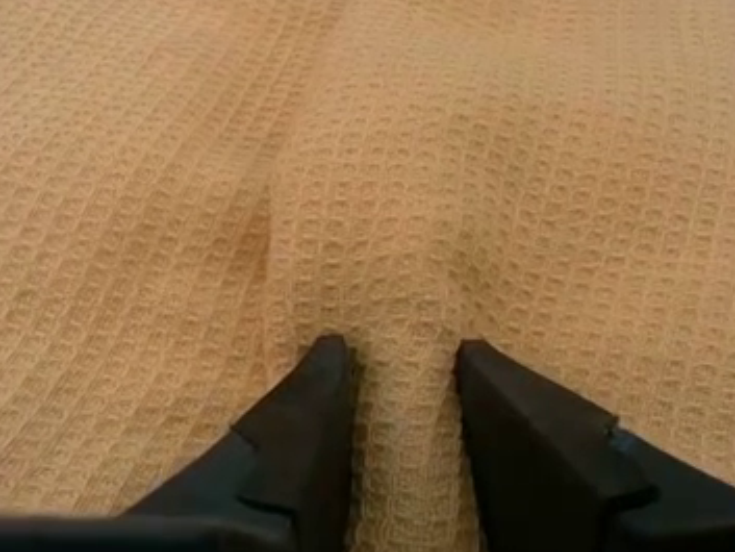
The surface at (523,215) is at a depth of 127 mm.
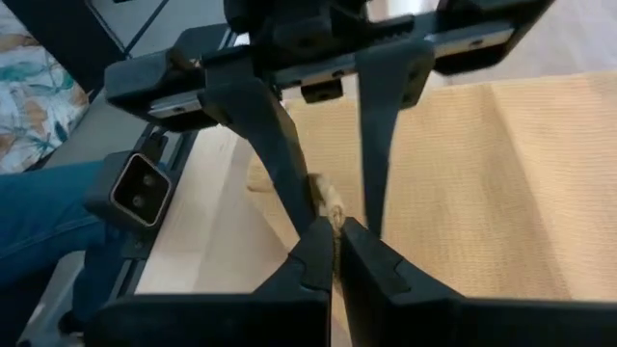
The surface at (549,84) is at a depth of 235 mm.
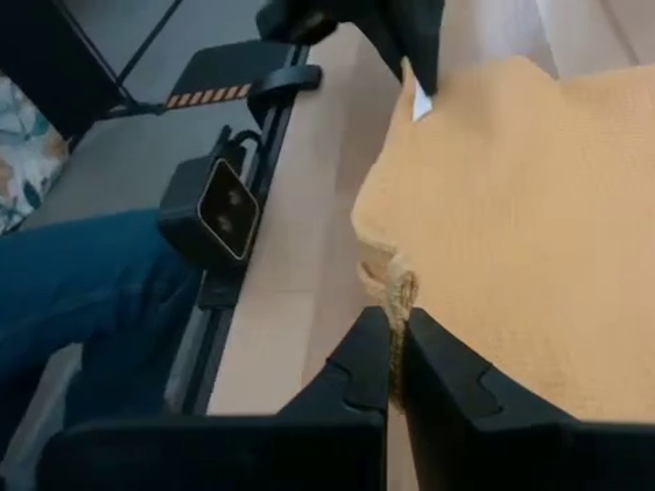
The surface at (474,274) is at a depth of 203 mm.
